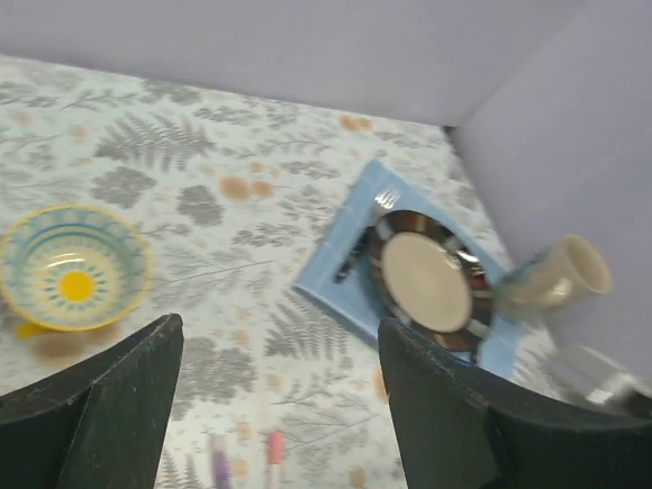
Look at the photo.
| the pink-capped pen at <275, 437> lateral position vs fingertips (millimeters) | 7 left |
| depth of the pink-capped pen at <275, 437> (millimeters) | 437 |
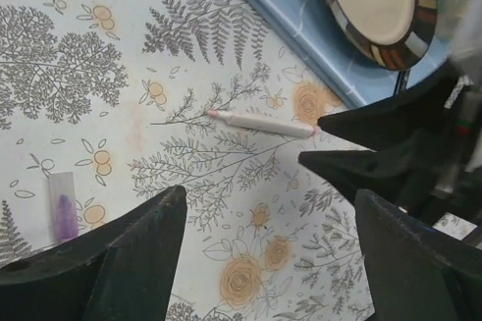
| the short white pen at <248, 121> lateral position vs fingertips (millimeters) | 19 left |
| depth of the short white pen at <248, 121> (millimeters) | 317 |
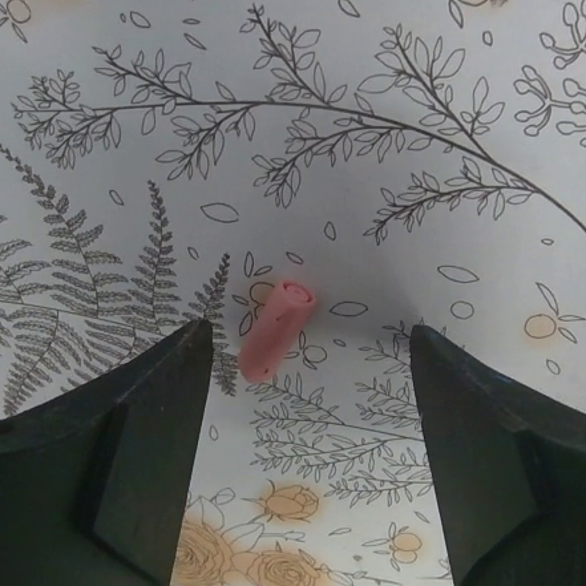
| the pink cap at <289, 307> lateral position vs fingertips (millimeters) | 6 left |
| depth of the pink cap at <289, 307> (millimeters) | 147 |
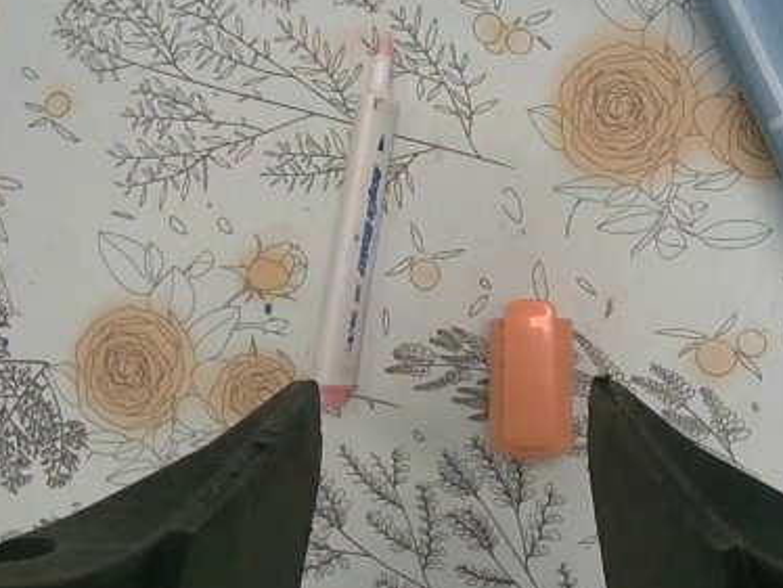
| the white pen at <356, 241> lateral position vs fingertips (millimeters) | 29 left |
| depth of the orange cap at <532, 342> (millimeters) | 228 |
